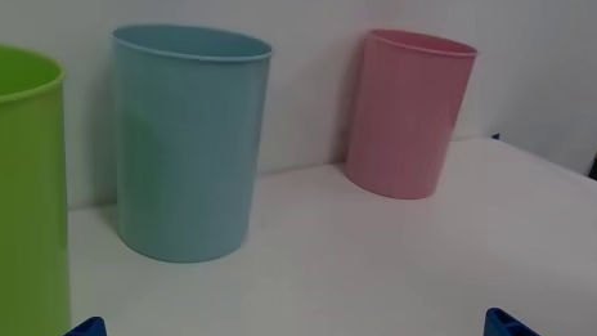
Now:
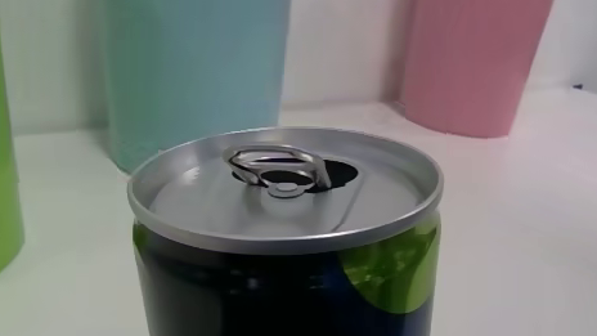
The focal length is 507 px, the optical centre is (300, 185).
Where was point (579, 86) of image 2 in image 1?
[496, 136]
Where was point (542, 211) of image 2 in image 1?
[451, 268]
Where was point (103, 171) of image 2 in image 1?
[118, 250]
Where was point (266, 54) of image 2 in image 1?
[245, 162]
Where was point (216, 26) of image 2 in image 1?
[210, 150]
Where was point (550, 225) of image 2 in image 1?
[455, 281]
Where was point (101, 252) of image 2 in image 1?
[132, 324]
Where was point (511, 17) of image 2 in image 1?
[431, 108]
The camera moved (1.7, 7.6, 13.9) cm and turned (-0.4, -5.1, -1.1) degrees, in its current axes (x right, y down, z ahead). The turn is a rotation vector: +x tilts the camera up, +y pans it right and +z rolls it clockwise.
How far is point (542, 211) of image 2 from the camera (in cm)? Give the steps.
Match in image 1: (451, 268)
Lens distortion: small
Without the rotation = (451, 268) rotated by (0.4, 5.1, 1.1) degrees = (500, 270)
Shift in y = 270 - 211 = 59 px
Pixels from centre = 270 - 185 = 85 px
Depth = (focal length · move down - pixels from centre · move ahead) / shift = (507 · 7.6 - 85 · 13.9) / 59 = (3853.2 - 1181.5) / 59 = 2671.7 / 59 = 45.3 cm
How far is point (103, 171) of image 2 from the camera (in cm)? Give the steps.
Match in image 1: (118, 250)
Lens distortion: small
Without the rotation = (118, 250) rotated by (0.4, 5.1, 1.1) degrees = (166, 242)
Shift in y = 242 - 171 = 71 px
Pixels from centre = 242 - 185 = 57 px
Depth = (focal length · move down - pixels from centre · move ahead) / shift = (507 · 7.6 - 57 · 13.9) / 71 = (3853.2 - 792.3) / 71 = 3060.9 / 71 = 43.1 cm
